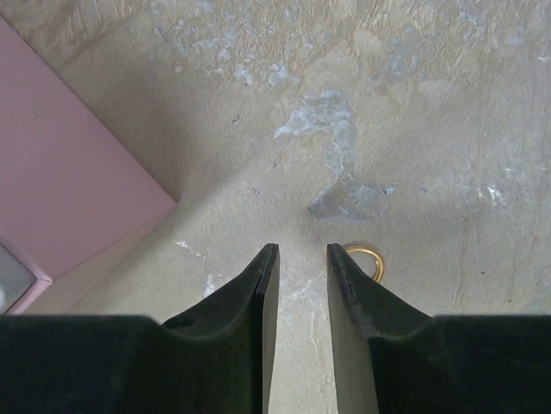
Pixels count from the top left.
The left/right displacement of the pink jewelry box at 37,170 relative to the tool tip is 0.084 m left.
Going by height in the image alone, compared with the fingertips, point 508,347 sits lower.
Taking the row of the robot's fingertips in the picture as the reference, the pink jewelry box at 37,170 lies above it.
